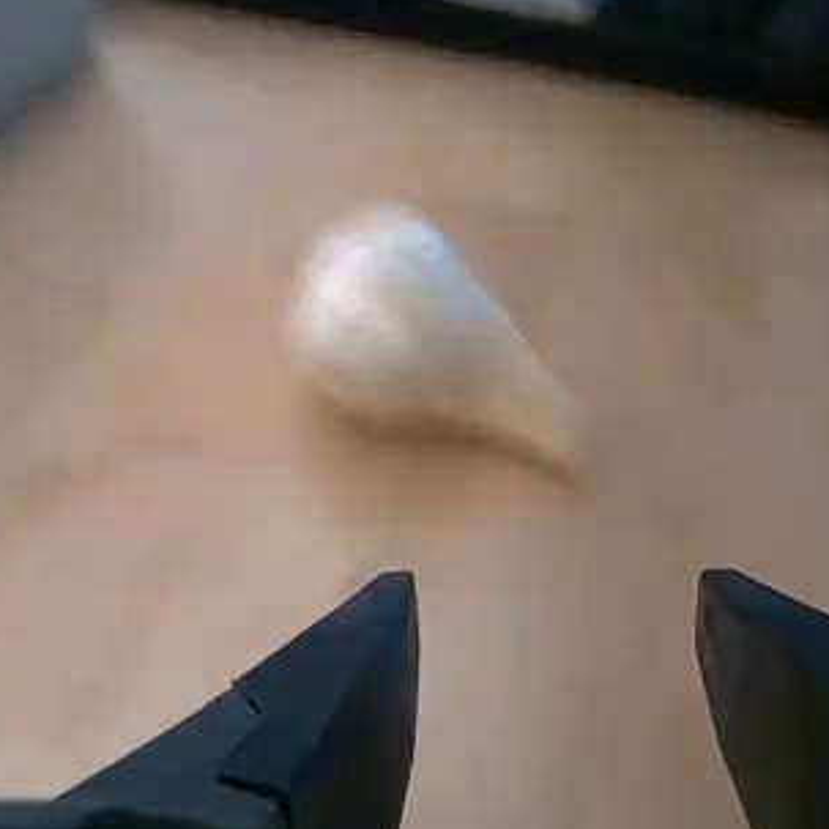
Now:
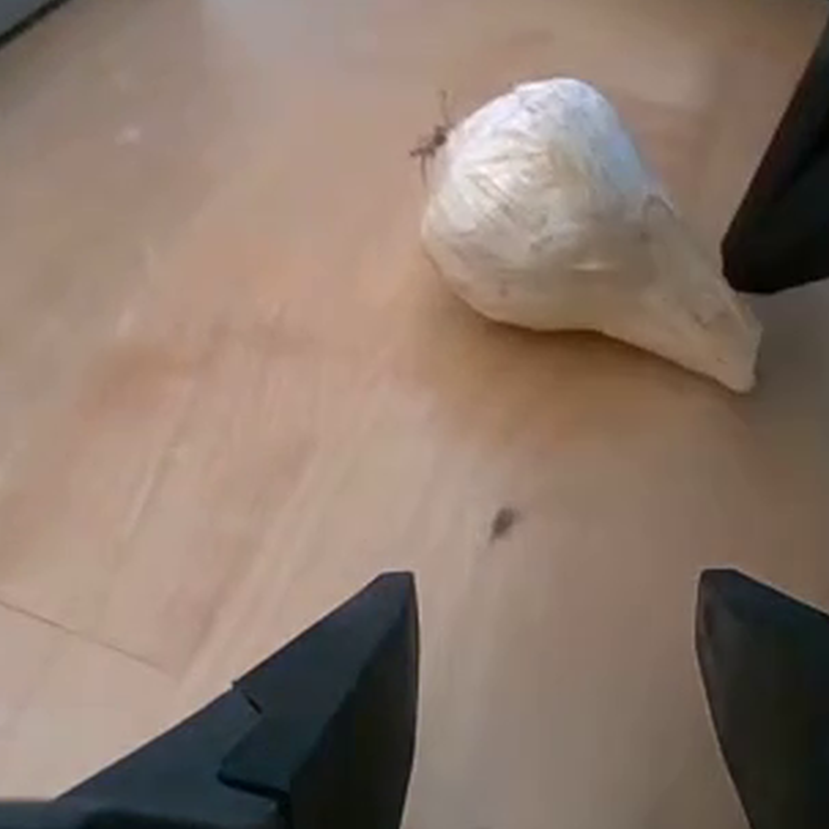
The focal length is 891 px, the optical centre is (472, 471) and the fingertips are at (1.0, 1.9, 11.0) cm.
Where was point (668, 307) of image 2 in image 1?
[498, 401]
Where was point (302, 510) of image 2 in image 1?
[193, 595]
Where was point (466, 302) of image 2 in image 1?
[332, 403]
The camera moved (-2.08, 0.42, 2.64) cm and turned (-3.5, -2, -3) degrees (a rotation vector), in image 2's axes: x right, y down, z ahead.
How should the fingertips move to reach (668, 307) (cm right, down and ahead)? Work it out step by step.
In image 1: (498, 401)
Lens distortion: small
Without the rotation = (498, 401) rotated by (3.5, 2, 3) degrees = (535, 348)
Disparity in x = 535 - 668 = -133 px
Pixels from centre = 535 - 472 = 63 px
Depth = (focal length × move right - pixels from centre × move ahead) / disparity = (891 × (-2.08) - 63 × 2.64) / (-133) = (-1853.28 - 166.32) / (-133) = -2019.6 / (-133) = 15.2 cm
Right of the camera = (x - centre x) × depth / focal length = (668 - 472) × 15.2 / 891 = 3.3 cm
Down from the camera = (y - centre y) × depth / focal length = (307 - 471) × 15.2 / 891 = -2.8 cm
Offset = (right, down, depth) - fingertips = (3.3, -2.8, 15.2) - (1.0, 1.9, 11.0) = (2.3, -4.7, 4.2) cm
Between the fingers? no
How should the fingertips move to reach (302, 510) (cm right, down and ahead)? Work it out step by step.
In image 1: (193, 595)
Lens distortion: small
Without the rotation = (193, 595) rotated by (3.5, 2, 3) degrees = (224, 525)
Disparity in x = 224 - 302 = -78 px
Pixels from centre = 224 - 472 = -248 px
Depth = (focal length × move right - pixels from centre × move ahead) / disparity = (891 × (-2.08) - (-248) × 2.64) / (-78) = (-1853.28 - (-654.72)) / (-78) = -1198.56 / (-78) = 15.4 cm
Right of the camera = (x - centre x) × depth / focal length = (302 - 472) × 15.4 / 891 = -2.9 cm
Down from the camera = (y - centre y) × depth / focal length = (510 - 471) × 15.4 / 891 = 0.7 cm
Offset = (right, down, depth) - fingertips = (-2.9, 0.7, 15.4) - (1.0, 1.9, 11.0) = (-3.9, -1.2, 4.4) cm
Between the fingers? no
